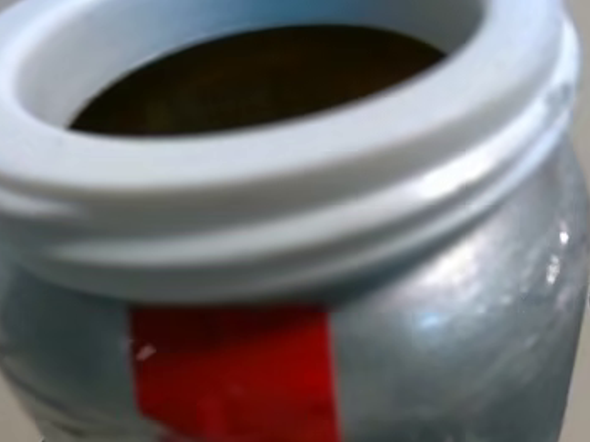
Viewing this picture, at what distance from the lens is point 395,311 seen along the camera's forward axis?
0.06 meters

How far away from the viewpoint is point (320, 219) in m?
0.06

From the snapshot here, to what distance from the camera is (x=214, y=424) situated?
58mm

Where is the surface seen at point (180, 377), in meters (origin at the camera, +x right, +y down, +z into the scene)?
(-0.010, 0.014, 0.060)

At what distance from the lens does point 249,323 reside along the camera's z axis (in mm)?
61

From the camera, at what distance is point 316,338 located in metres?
0.06

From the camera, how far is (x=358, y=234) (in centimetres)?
5.9

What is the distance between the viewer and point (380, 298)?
6.1 centimetres

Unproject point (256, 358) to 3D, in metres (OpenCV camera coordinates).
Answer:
(-0.003, 0.012, 0.059)

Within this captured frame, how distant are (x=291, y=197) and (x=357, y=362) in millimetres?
16

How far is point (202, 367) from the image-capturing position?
0.195ft

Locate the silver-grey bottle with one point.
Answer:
(326,269)
